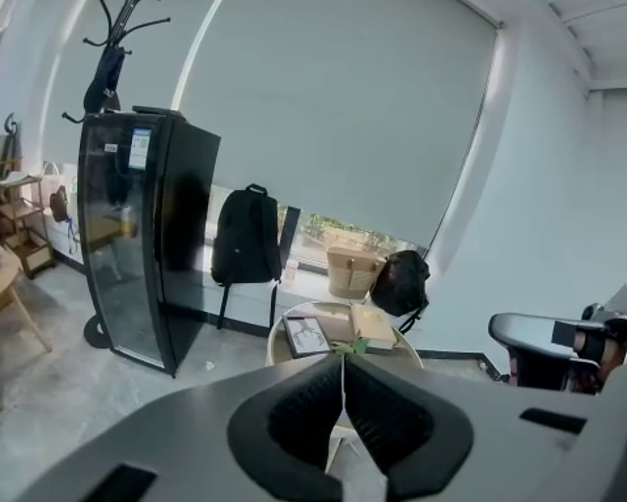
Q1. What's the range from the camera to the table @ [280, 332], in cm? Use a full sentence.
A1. The z-distance from the camera to the table @ [280, 332] is 71.6 cm.

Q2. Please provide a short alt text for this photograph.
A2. A gripper is held before a small round table in a room with a glass-fronted cabinet, bags on a windowsill and a large lowered blind.

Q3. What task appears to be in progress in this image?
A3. The gripper appears to be handling or approaching something green and leafy near the round table, though the exact aim is unclear.

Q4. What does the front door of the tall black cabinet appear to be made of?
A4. It appears to be made of clear glass set in a dark frame.

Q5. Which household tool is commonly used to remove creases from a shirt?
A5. A clothes iron

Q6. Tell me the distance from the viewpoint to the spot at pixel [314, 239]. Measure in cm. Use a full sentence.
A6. The photo places the spot at pixel [314, 239] at a depth of 138.8 cm.

